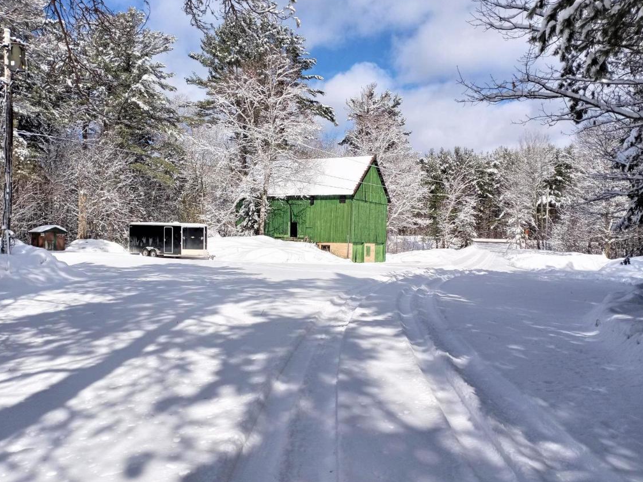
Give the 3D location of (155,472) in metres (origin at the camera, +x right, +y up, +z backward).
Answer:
(-0.98, -1.36, -2.37)

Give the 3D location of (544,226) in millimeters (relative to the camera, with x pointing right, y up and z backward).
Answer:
(23707, 1513, -43825)

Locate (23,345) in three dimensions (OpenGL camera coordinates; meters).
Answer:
(-3.49, -1.23, -4.67)

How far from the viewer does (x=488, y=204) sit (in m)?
65.1

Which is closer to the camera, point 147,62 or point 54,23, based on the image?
point 54,23

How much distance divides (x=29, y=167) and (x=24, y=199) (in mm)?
4048

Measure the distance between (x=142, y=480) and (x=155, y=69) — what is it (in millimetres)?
32467

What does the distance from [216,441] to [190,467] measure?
12.2 inches

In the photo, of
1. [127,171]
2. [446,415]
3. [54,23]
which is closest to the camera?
[446,415]

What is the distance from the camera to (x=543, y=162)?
39451 millimetres

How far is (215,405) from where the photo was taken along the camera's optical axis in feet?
10.8

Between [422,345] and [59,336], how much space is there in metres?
4.71

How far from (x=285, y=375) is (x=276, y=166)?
76.8 ft

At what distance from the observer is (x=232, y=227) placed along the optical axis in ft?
93.3

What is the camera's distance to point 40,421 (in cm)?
292

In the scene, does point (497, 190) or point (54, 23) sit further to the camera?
point (497, 190)

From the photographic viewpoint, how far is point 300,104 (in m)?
29.8

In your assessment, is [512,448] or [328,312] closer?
[512,448]

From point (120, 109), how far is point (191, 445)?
30.6 meters

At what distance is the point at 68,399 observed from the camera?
10.8ft

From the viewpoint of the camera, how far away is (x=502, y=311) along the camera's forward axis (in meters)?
8.38

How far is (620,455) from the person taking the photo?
2865 mm

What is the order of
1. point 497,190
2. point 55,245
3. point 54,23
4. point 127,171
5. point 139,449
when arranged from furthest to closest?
point 497,190, point 127,171, point 55,245, point 54,23, point 139,449
